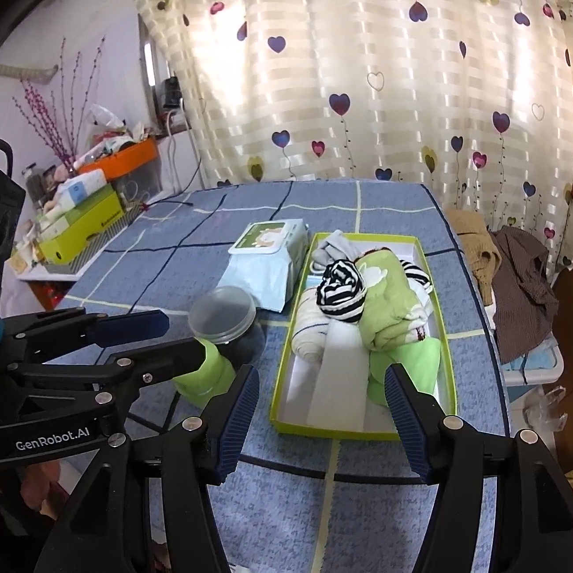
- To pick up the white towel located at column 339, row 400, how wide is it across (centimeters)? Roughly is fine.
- It measures about 4 centimeters.
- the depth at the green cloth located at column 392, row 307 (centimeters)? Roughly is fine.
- Estimated at 22 centimeters.
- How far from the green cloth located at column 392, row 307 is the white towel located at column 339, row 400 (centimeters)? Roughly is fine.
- roughly 9 centimeters
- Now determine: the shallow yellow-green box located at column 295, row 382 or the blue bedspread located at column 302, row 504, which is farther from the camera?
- The shallow yellow-green box sits farther back.
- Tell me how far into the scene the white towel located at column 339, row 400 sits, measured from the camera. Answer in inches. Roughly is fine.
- Close to 9 inches.
